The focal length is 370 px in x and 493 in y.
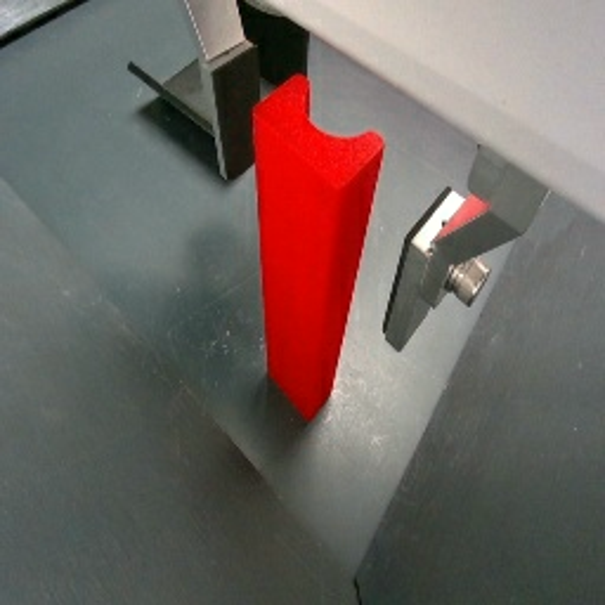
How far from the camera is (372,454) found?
22.3 cm

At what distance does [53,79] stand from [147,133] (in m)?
0.124

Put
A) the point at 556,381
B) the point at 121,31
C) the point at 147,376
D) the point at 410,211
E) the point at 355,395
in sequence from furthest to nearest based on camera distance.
the point at 121,31, the point at 410,211, the point at 355,395, the point at 147,376, the point at 556,381

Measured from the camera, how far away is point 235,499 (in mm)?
186

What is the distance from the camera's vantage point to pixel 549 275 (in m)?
0.239

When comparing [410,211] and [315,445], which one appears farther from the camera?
[410,211]

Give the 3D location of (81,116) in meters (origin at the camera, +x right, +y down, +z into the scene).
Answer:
(-0.201, -0.131, 0.344)

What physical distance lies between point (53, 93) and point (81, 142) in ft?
0.229

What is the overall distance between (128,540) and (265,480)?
8.8cm

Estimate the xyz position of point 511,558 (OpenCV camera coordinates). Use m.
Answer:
(0.088, 0.079, 0.149)

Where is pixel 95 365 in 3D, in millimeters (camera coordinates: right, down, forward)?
(-109, 26, 200)

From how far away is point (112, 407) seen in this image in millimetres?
185

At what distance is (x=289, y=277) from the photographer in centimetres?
15.1

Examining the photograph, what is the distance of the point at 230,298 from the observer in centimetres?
26.6

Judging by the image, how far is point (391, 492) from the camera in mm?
214

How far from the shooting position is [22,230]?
0.837 feet

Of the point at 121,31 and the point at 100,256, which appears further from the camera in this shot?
the point at 121,31

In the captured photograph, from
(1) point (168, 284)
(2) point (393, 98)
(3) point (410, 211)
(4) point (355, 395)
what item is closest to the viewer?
(4) point (355, 395)

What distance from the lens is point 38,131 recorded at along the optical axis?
0.335m

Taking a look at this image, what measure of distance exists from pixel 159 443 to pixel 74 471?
4.1cm

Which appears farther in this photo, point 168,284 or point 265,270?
point 168,284

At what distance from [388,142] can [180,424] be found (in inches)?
10.25

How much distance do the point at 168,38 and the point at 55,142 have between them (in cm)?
15.2
